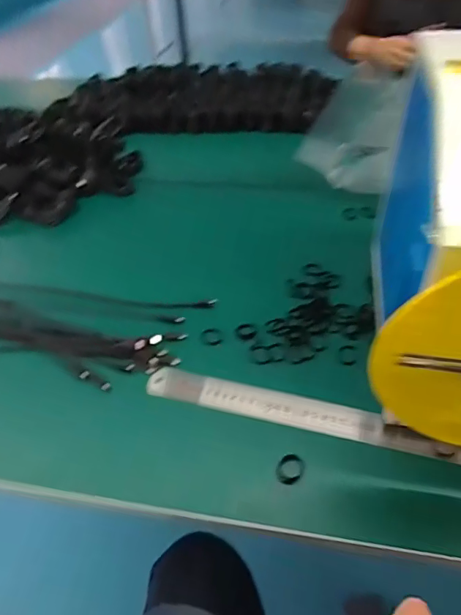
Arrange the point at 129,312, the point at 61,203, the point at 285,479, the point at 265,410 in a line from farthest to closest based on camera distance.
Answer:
the point at 61,203 > the point at 129,312 > the point at 265,410 > the point at 285,479

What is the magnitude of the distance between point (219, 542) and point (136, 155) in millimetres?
760

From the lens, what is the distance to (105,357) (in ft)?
1.763

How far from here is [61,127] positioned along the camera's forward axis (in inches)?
39.01

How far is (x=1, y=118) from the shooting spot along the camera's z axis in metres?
1.003

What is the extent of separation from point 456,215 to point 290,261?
0.408 metres

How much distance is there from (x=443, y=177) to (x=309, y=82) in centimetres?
97.1

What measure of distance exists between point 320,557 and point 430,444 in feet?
1.918

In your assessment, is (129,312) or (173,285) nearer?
(129,312)

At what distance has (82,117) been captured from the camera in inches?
41.13

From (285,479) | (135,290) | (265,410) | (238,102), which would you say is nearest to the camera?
(285,479)

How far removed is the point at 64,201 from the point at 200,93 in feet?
1.868

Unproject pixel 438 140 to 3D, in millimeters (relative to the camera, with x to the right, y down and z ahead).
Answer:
(157, -126, 337)

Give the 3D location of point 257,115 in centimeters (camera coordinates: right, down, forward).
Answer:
(6.1, -43.9, 102.0)

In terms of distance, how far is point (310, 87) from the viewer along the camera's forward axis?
1143 millimetres

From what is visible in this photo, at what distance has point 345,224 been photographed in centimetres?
74.5

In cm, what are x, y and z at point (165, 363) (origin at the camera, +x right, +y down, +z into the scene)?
(-7.9, 6.7, 53.7)

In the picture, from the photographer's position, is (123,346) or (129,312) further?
(129,312)

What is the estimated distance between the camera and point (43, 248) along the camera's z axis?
76.6 cm

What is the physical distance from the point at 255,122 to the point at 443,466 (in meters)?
0.842

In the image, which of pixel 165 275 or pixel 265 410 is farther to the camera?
pixel 165 275

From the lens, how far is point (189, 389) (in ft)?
1.695

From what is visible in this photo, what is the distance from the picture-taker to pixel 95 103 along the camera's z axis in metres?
1.129
